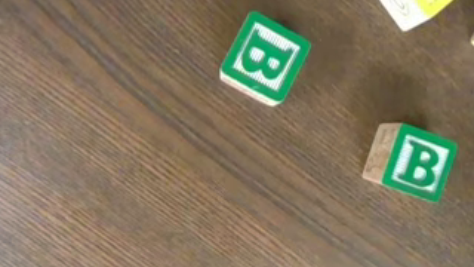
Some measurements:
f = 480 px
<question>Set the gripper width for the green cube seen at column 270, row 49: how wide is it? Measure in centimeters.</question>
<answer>Close to 3.0 centimeters.</answer>
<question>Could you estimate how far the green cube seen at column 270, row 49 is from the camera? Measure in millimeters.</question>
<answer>207 millimeters, roughly.</answer>
